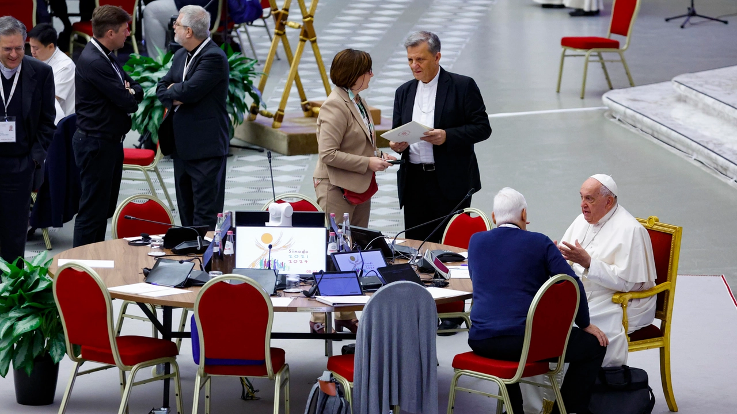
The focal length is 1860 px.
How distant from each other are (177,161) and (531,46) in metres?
16.5

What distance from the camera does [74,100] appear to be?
1494cm

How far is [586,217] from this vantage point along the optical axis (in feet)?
29.0

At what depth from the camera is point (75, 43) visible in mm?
25656

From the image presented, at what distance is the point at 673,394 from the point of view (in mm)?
9070

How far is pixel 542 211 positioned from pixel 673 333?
431 cm

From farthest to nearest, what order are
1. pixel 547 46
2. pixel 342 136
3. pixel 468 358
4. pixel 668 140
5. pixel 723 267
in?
pixel 547 46 > pixel 668 140 > pixel 723 267 > pixel 342 136 > pixel 468 358

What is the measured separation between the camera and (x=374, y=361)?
7.42 meters

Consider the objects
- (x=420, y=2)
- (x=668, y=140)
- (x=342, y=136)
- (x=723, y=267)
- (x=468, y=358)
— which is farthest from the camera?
(x=420, y=2)

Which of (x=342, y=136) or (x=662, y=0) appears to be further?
(x=662, y=0)

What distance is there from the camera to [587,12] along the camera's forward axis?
104ft

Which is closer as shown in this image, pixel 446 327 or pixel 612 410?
pixel 612 410

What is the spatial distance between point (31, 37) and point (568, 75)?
1195 cm

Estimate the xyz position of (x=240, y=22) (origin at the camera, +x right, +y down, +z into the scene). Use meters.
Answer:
(-1.56, -2.26, 22.77)

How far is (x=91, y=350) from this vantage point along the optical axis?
318 inches

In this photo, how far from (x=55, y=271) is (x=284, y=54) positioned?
62.2 feet

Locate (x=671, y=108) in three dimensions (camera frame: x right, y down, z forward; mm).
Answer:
(3369, -1097, 20703)

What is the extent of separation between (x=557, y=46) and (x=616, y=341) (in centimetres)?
1951

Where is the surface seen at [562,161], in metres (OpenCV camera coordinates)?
(1.87, -0.44, 17.98)

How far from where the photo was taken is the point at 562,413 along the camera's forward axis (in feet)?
26.8

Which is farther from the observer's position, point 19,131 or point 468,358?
point 19,131

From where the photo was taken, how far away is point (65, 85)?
1465 cm

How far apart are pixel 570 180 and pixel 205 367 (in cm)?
939
